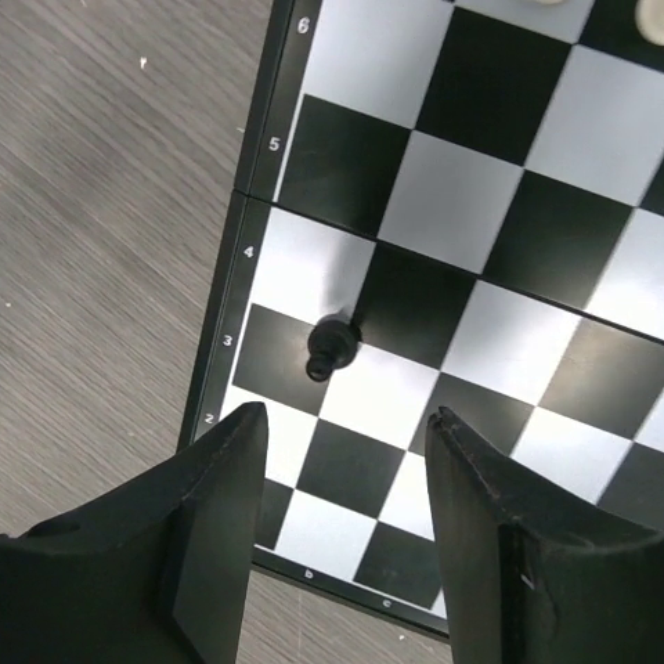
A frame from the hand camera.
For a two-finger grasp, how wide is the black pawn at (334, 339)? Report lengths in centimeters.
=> 2.0
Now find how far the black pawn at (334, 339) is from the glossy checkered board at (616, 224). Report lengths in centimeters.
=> 8.6
